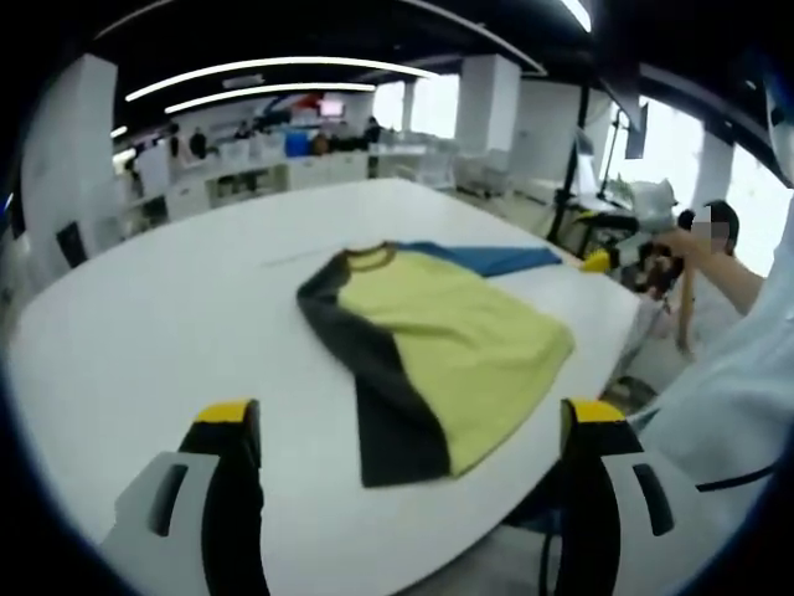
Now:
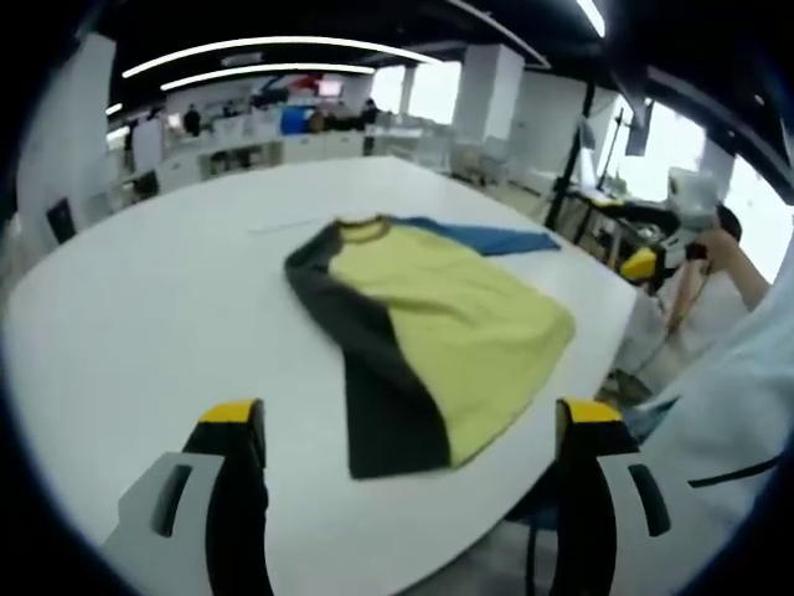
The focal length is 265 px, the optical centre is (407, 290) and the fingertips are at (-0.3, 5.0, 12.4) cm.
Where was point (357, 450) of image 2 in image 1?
[367, 462]
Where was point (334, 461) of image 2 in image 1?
[345, 472]
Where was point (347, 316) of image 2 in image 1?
[356, 344]
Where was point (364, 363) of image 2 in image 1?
[372, 387]
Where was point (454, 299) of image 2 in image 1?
[456, 323]
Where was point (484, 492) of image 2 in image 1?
[482, 498]
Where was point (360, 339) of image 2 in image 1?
[368, 365]
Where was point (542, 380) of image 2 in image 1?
[541, 395]
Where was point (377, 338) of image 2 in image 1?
[384, 363]
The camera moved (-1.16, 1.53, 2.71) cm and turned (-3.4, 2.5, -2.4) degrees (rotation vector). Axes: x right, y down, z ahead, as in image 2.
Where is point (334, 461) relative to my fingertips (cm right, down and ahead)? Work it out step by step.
In image 1: (345, 472)
Lens distortion: too large to triangulate
Estimated depth ≈ 18.3 cm
Right of the camera ≈ -6.2 cm
Down from the camera ≈ 14.4 cm
Offset = (right, down, depth) - fingertips = (-6.2, 14.4, 18.3) - (-0.3, 5.0, 12.4) = (-5.9, 9.4, 5.9) cm
If I closed now, would that point be between the fingertips? no
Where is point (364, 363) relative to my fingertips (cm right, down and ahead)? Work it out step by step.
In image 1: (372, 387)
Lens distortion: small
With the camera's turn undone = (372, 387) rotated by (3.4, -2.5, 2.4) degrees = (357, 368)
Shift in x = 357 - 364 = -7 px, too small to triangulate
Estimated depth ≈ 25.6 cm
Right of the camera ≈ -4.3 cm
Down from the camera ≈ 7.3 cm
Offset = (right, down, depth) - fingertips = (-4.3, 7.3, 25.6) - (-0.3, 5.0, 12.4) = (-4.0, 2.3, 13.2) cm
If I closed now, would that point be between the fingertips? no
